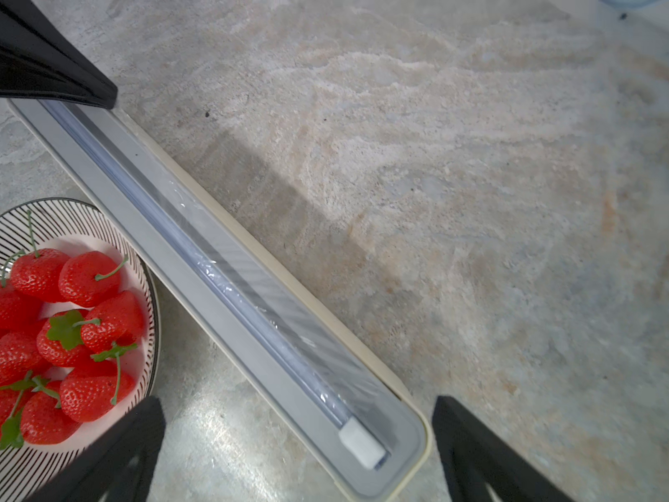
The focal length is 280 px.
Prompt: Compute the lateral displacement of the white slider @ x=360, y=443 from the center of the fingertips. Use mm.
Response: 26 millimetres right

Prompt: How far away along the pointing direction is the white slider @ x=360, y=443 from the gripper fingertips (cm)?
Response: About 2.0 centimetres

